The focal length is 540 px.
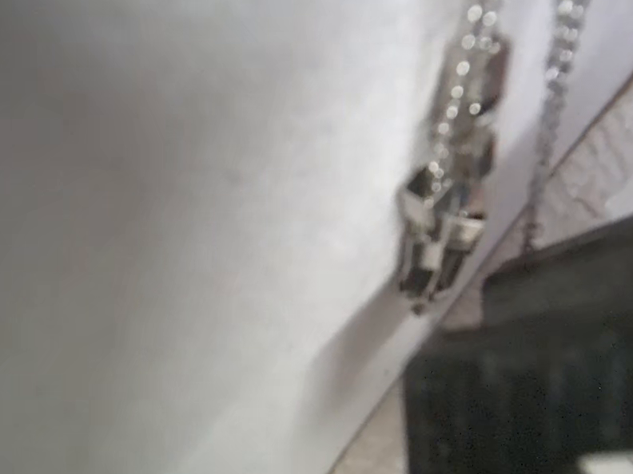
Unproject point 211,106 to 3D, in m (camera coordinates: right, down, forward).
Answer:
(-0.008, -0.009, 0.041)

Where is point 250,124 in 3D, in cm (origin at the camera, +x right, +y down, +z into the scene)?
(-0.6, -0.8, 4.5)

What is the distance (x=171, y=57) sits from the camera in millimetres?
37

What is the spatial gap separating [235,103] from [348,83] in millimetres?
13

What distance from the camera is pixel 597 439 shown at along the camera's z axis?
5.5 centimetres

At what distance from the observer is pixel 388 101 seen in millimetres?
57

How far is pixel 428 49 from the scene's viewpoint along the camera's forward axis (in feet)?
0.189

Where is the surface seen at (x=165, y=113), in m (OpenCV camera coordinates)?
(-0.011, -0.008, 0.038)

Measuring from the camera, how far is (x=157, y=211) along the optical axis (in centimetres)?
4.2

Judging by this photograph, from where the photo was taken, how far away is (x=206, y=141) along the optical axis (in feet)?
0.138

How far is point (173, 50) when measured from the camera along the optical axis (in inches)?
1.45

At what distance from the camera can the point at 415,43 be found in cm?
5.5

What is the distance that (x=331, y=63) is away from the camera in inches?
1.89
